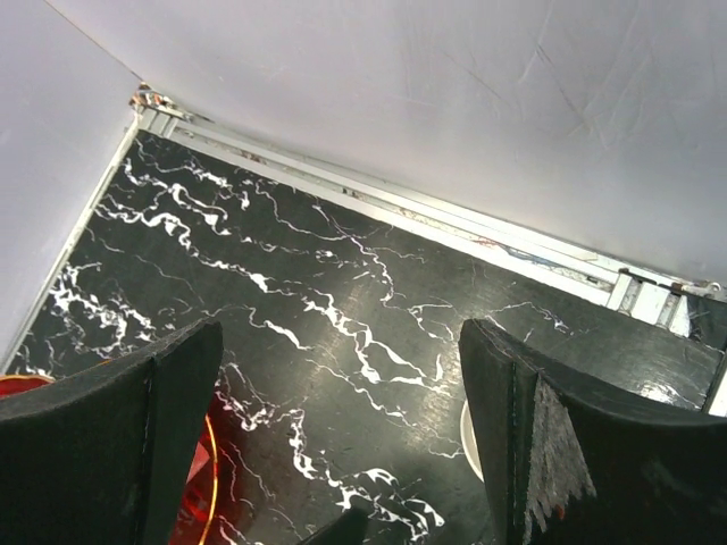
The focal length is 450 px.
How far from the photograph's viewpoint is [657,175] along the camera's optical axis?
9.93 inches

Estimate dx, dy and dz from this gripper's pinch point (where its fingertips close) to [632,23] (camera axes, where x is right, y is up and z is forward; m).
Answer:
(0.107, 0.111, 0.014)

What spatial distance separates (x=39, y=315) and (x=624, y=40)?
0.699 meters

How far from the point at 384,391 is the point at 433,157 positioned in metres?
0.212

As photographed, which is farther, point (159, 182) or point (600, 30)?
point (159, 182)

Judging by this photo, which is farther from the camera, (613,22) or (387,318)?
(387,318)

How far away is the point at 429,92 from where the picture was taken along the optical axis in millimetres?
273

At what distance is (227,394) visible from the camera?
46.6 centimetres

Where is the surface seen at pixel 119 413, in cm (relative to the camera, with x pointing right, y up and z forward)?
(-4.6, -2.6, 8.4)

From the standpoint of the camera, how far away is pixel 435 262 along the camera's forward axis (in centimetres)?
42.5

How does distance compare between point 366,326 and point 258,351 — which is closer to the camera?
point 366,326

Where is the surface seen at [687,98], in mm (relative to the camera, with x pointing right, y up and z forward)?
(136, 75, 186)

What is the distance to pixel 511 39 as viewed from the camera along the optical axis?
19.9 centimetres

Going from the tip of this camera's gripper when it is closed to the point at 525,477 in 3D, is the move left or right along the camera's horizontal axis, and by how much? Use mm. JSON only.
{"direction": "right", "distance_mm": 42}

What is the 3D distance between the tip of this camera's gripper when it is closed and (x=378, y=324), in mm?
283

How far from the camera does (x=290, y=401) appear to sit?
44.0cm

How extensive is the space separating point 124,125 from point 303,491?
54.7 centimetres

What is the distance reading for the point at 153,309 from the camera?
1.732ft

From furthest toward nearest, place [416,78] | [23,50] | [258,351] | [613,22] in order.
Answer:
[23,50] → [258,351] → [416,78] → [613,22]

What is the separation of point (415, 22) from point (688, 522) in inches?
8.93

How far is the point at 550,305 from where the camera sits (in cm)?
38.2

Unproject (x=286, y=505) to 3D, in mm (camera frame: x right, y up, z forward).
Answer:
(-72, -214, 415)

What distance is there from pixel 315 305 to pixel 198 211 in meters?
0.205

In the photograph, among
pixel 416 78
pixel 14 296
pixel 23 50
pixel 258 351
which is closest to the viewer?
pixel 416 78

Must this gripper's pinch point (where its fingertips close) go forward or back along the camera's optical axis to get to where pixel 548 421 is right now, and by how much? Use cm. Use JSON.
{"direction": "back", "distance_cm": 6.7}

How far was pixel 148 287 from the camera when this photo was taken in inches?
21.23

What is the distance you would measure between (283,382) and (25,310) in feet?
1.372
